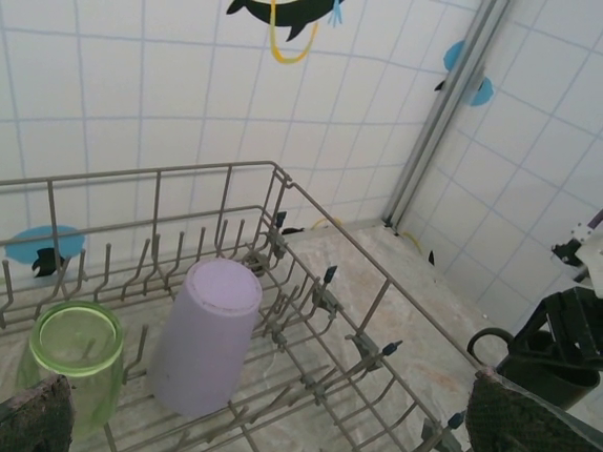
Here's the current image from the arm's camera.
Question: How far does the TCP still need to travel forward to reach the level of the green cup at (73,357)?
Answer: 6.0 inches.

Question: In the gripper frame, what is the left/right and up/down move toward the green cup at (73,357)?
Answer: Left: 5.5 inches and down: 4.9 inches.

